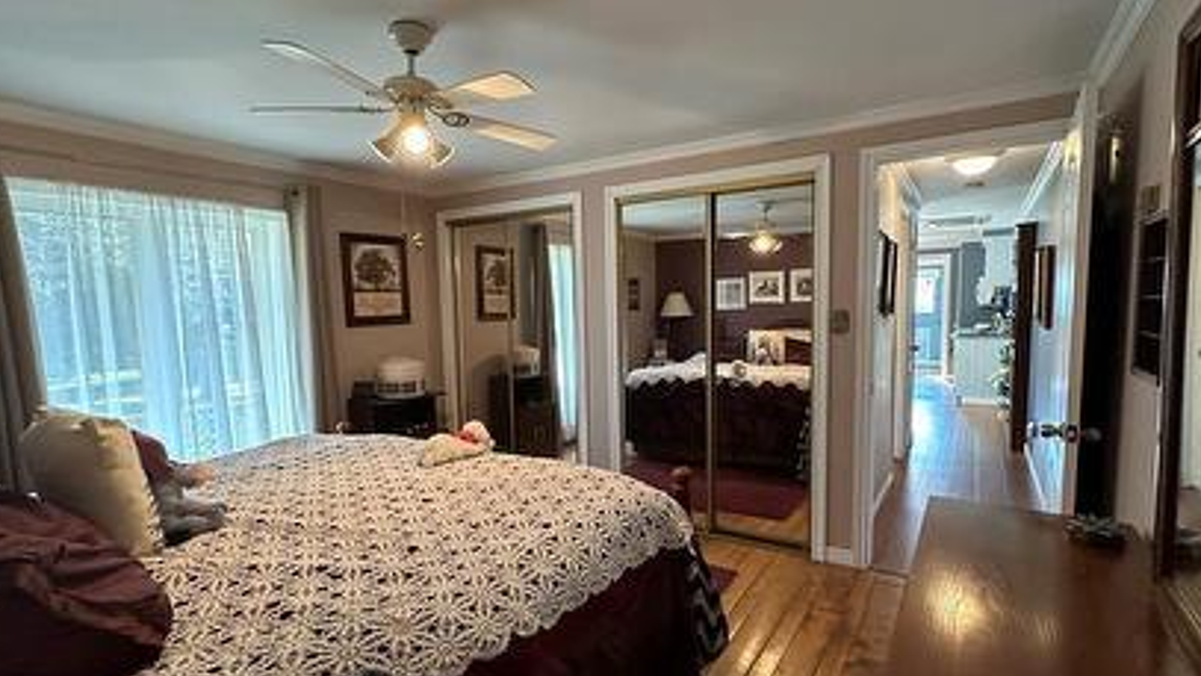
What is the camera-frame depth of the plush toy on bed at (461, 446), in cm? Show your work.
Edges: (419, 461), (491, 434)
True span across the line of sight ≈ 31.9 cm
Apparent span = √((491 − 419)² + (461 − 434)²) = 77 px
Focal length ≈ 610 px
Distance from the camera = focal length × true span ÷ apparent span = 610 × 31.9 ÷ 77 = 252.7 cm
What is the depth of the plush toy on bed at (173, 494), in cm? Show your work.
Edges: (137, 430), (172, 545)
True span across the line of sight ≈ 34.6 cm
Apparent span = √((172 − 137)² + (545 − 430)²) = 120 px
Distance from the camera = focal length × true span ÷ apparent span = 610 × 34.6 ÷ 120 = 175.9 cm
